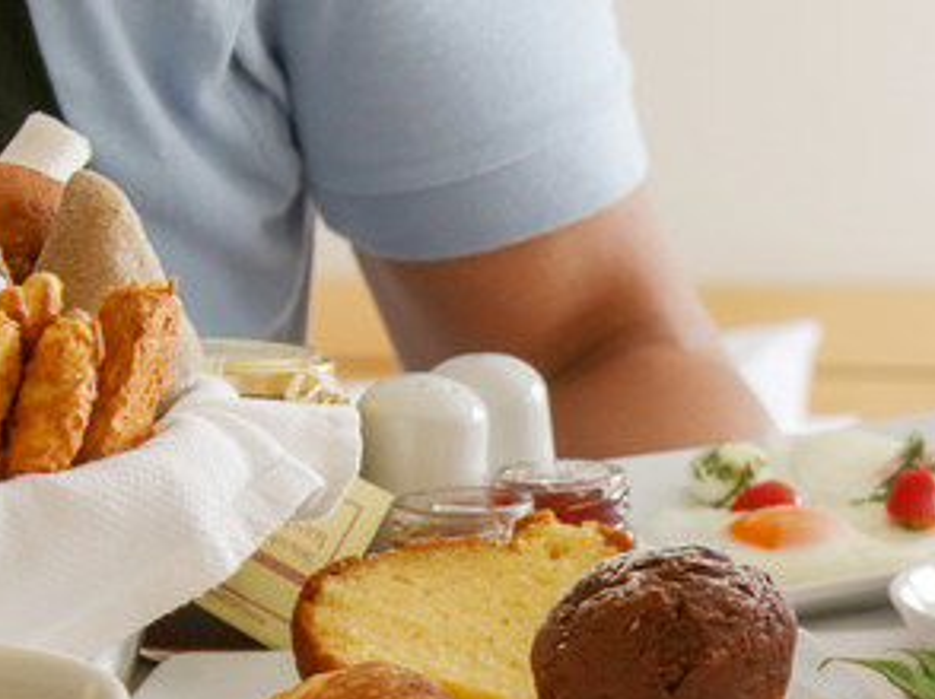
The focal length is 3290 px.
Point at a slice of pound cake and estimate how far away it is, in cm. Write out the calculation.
Location: (453, 614)
Opposite edges: (290, 637), (631, 548)
Size in the image = √((631 - 290)² + (637 - 548)²) = 352 px
Physical size ≈ 10.7 cm
Depth = focal length · physical size / size in the image = 3290 · 10.7 / 352 = 100.0 cm
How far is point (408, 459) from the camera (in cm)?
107.5
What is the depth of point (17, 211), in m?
0.92
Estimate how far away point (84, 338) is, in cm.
85.1
